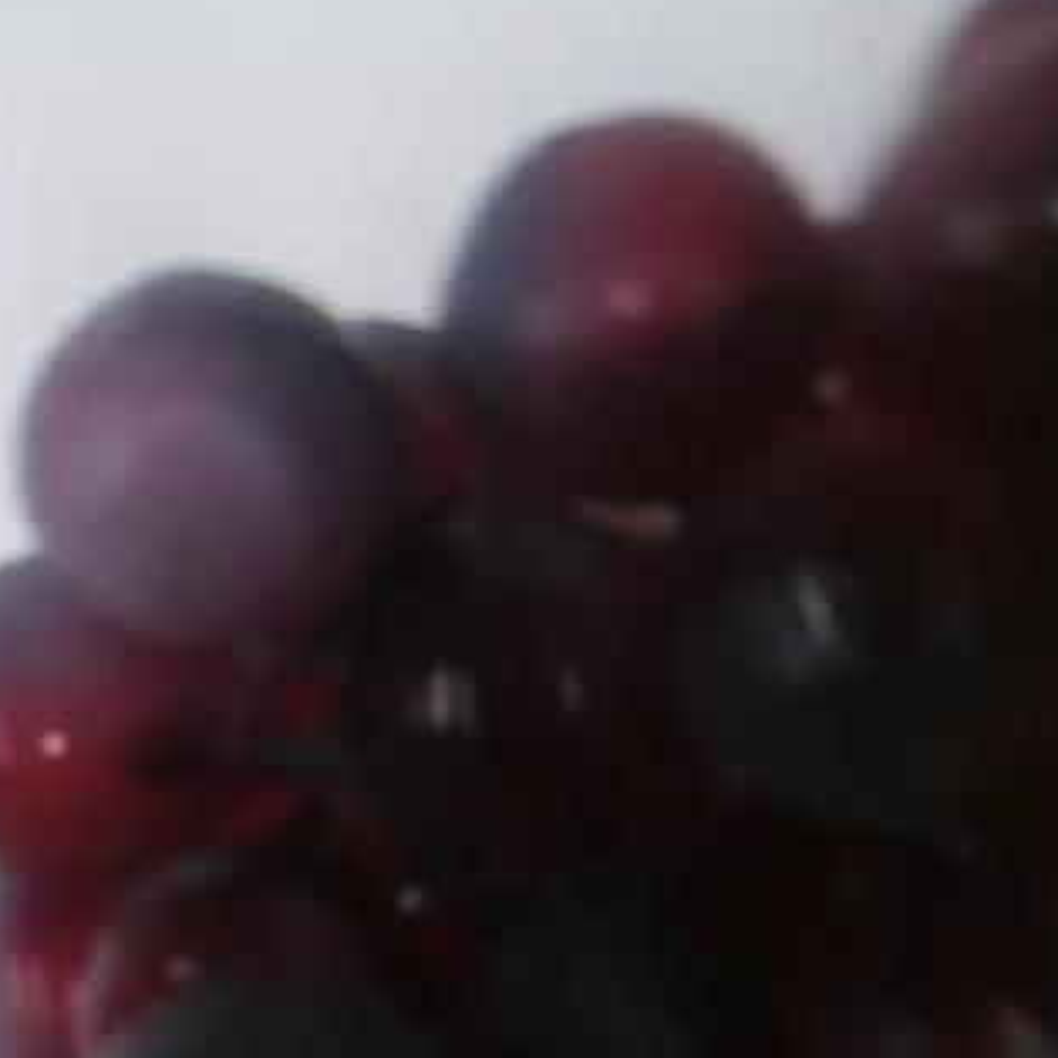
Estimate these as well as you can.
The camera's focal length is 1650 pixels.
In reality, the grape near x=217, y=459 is 0.02 m wide.
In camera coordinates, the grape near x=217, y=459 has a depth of 0.08 m.
